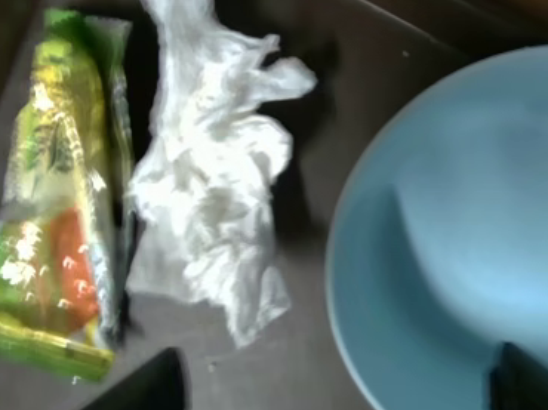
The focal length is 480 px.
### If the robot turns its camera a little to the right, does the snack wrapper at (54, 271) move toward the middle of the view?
no

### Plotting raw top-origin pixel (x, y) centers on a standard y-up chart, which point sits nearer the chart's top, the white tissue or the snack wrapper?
the snack wrapper

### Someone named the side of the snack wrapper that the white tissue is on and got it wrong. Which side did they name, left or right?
left

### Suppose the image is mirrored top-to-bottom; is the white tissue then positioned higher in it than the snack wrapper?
no

